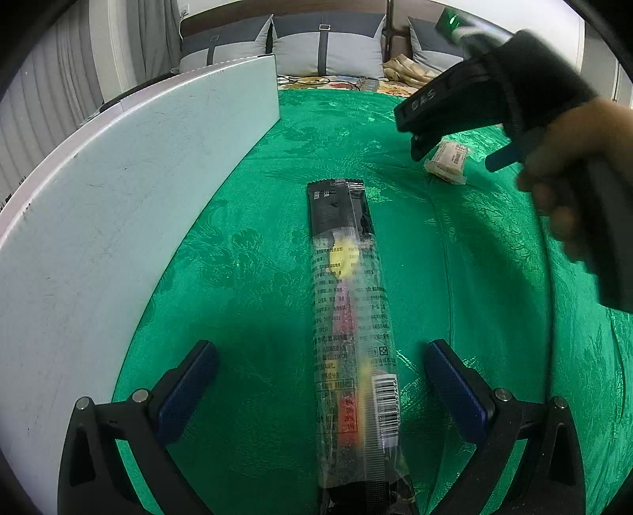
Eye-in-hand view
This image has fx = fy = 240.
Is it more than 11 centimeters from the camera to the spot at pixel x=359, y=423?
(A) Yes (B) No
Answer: (B) No
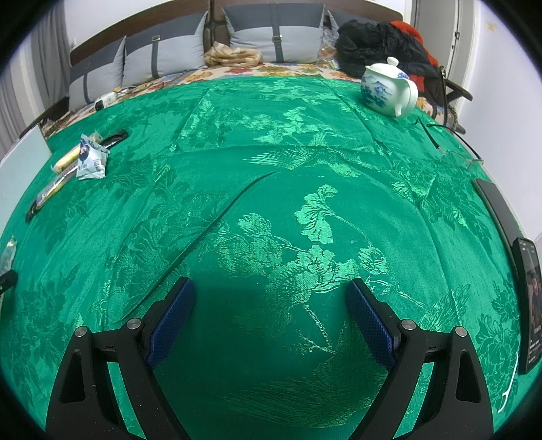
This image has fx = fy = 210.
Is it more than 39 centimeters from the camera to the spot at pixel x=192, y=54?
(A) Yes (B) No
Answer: (A) Yes
